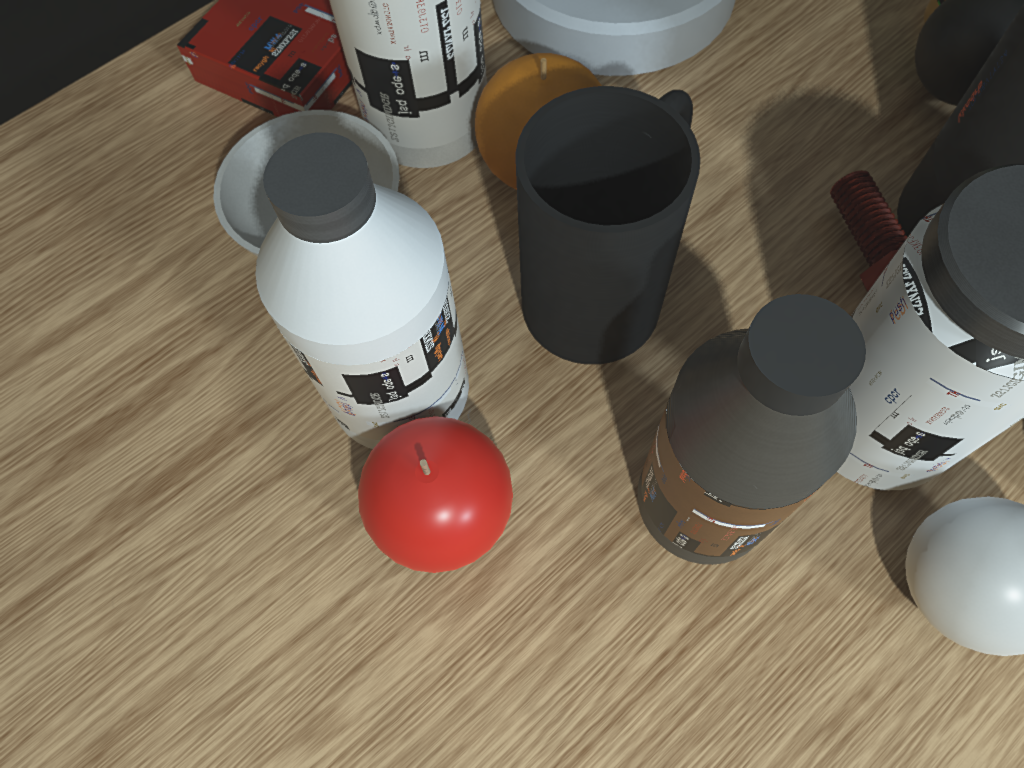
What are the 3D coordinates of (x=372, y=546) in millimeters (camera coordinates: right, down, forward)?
(-58, 68, 336)

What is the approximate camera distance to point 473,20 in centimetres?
35.6

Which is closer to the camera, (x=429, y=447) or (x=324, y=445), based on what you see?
(x=429, y=447)

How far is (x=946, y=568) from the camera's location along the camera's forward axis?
0.923 feet

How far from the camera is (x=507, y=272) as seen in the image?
38.9 centimetres

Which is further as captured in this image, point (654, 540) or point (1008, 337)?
point (654, 540)

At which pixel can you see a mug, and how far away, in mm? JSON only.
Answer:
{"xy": [602, 181], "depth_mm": 345}

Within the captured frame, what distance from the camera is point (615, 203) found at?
0.36 metres

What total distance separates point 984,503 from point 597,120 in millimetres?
201

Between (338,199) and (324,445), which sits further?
(324,445)

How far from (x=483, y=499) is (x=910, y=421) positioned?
0.498ft

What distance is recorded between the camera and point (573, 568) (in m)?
0.33

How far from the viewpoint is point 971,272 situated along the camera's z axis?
0.23 meters

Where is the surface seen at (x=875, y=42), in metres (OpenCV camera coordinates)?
(0.200, -0.188, 0.442)

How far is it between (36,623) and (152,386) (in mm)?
109

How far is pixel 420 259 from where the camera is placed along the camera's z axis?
10.21 inches

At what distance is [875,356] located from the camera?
0.27 metres

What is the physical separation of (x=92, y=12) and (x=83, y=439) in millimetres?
1402
